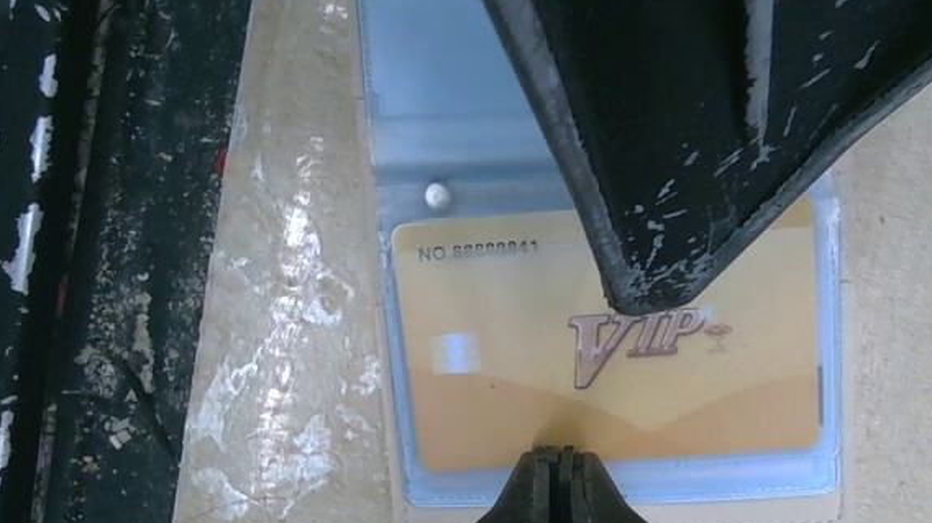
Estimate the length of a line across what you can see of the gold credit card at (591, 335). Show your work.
Physical size ≈ 8.9 cm
Opposite edges: (405, 347), (815, 322)
Size in pixels = √((815 − 405)² + (347 − 322)²) = 411 px
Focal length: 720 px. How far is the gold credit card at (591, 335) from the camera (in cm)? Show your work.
Depth = focal length × physical size / size in pixels = 720 × 8.9 / 411 = 15.6 cm
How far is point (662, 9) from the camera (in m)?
0.075
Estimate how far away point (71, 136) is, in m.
0.151
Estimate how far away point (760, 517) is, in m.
0.165
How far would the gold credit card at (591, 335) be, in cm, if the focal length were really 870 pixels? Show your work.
Depth = focal length × physical size / size in pixels = 870 × 8.9 / 411 = 18.8 cm
